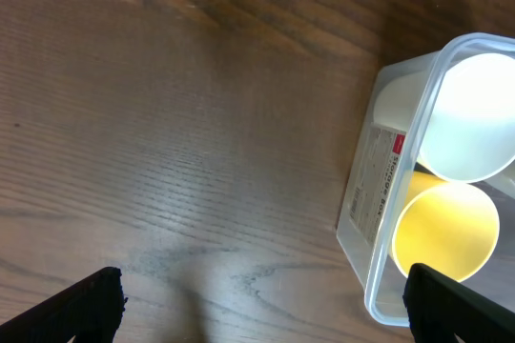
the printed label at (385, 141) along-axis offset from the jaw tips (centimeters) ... 13.2
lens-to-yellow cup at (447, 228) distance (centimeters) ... 23.9
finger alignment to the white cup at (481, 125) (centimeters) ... right 14.2; up 1.3
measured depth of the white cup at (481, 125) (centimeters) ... 19.4
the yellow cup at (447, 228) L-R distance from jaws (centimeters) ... right 14.8
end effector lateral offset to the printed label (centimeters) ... right 8.9
